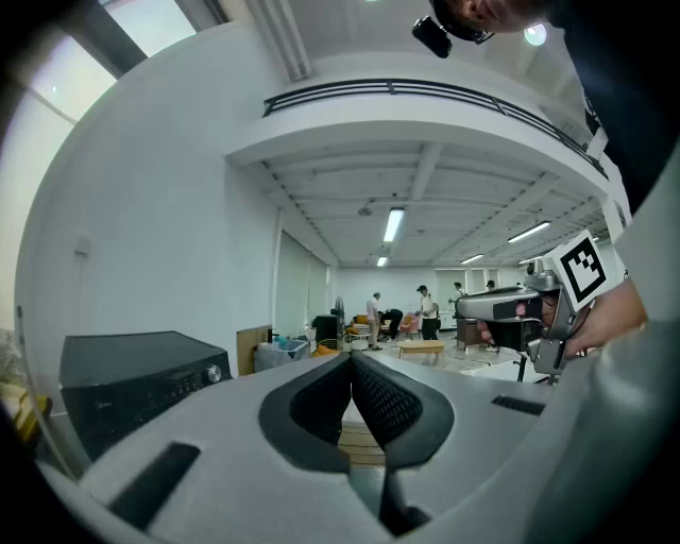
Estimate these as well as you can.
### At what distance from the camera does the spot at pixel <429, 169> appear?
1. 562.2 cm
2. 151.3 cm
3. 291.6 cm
2

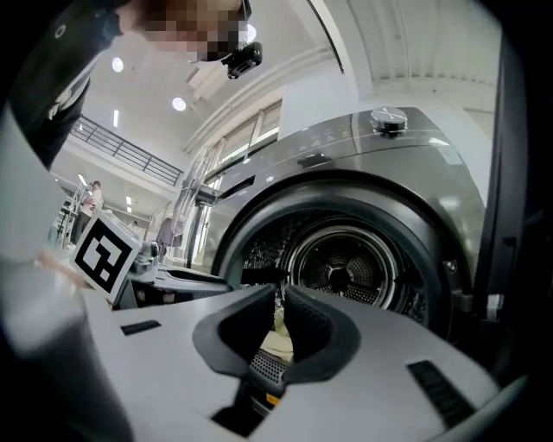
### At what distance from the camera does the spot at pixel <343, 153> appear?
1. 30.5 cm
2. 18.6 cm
2

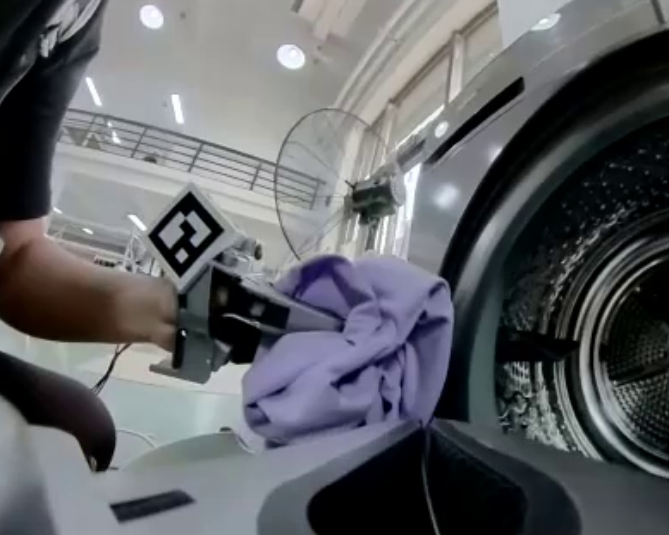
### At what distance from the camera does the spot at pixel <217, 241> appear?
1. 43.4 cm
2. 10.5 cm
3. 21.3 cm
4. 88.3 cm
3

